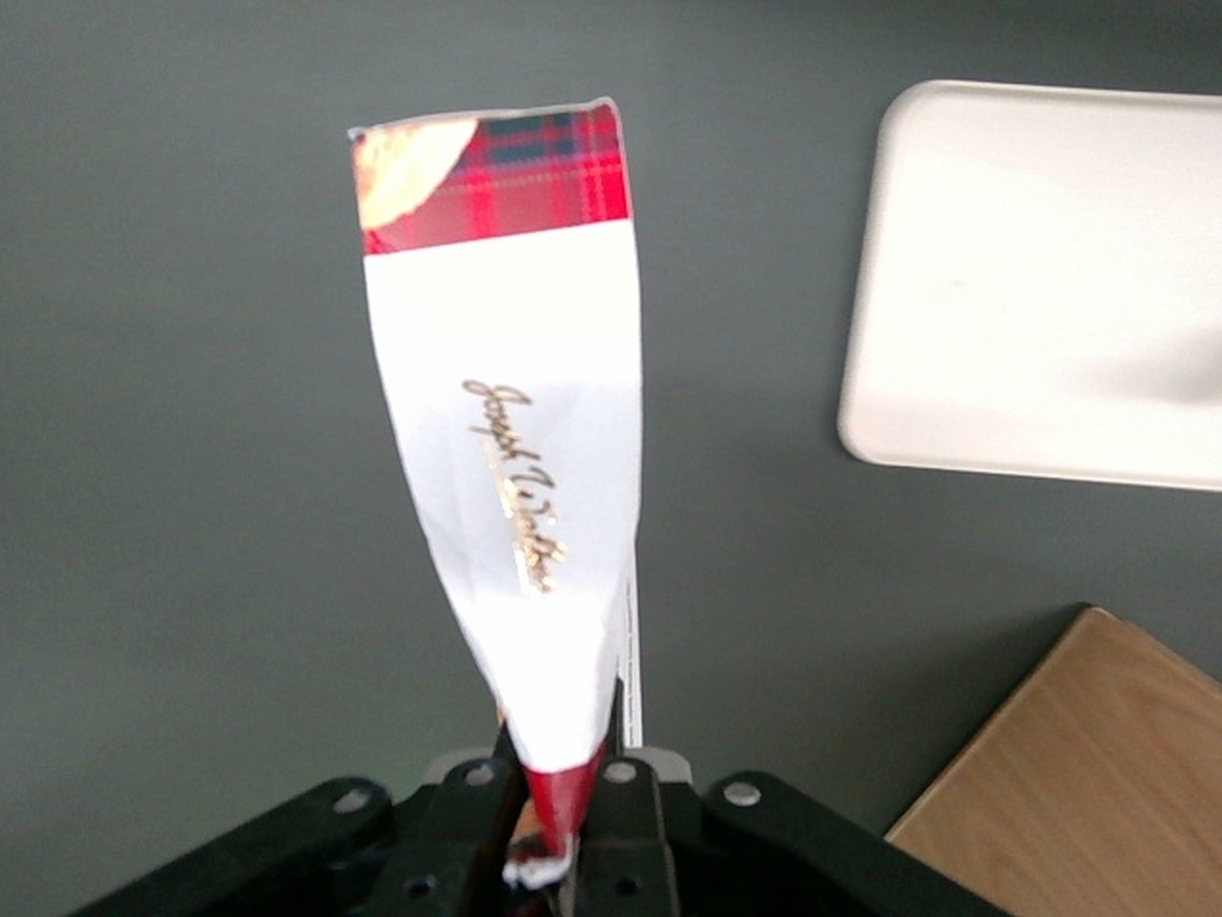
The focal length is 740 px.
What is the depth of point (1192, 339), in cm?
53.1
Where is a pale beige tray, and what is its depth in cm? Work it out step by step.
Location: (1041, 287)
Opposite edges: (1028, 475), (1050, 88)
Size in pixels = sqrt((1050 - 1028)^2 + (475 - 88)^2) = 388 px
Real size ≈ 27.0 cm
Depth = focal length * real size / size in pixels = 740 * 27.0 / 388 = 51.5 cm
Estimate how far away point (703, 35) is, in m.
0.491
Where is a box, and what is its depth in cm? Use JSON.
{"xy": [508, 421], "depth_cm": 11.6}
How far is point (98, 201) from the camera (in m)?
0.538
